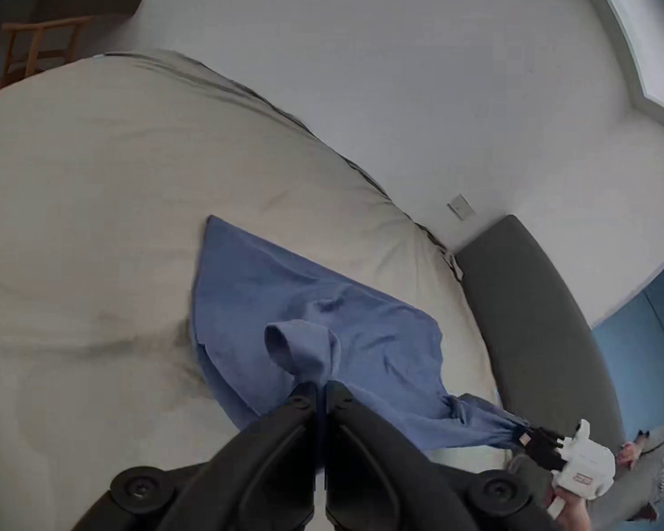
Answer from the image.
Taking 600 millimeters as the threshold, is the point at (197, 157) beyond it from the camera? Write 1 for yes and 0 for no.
0
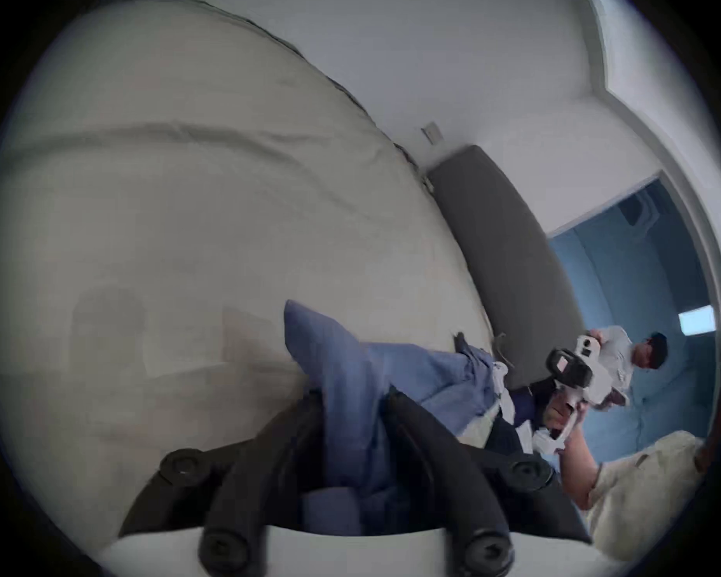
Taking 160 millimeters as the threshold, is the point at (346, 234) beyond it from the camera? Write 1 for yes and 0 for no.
1
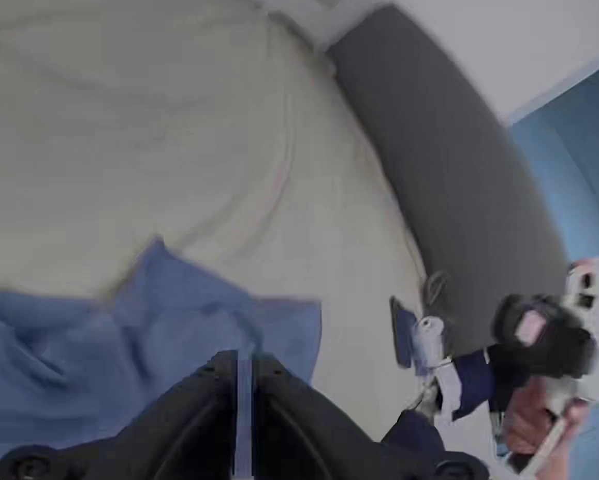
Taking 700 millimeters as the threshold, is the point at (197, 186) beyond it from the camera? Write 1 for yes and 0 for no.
0
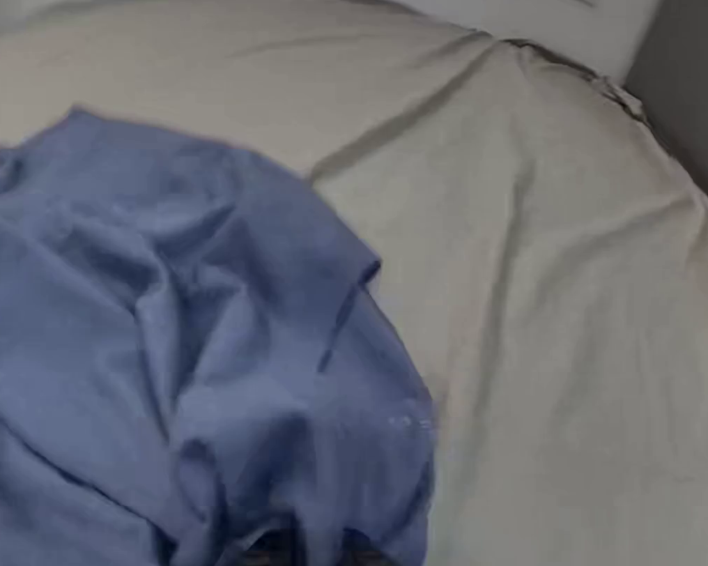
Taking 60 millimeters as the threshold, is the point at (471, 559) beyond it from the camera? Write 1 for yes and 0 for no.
1
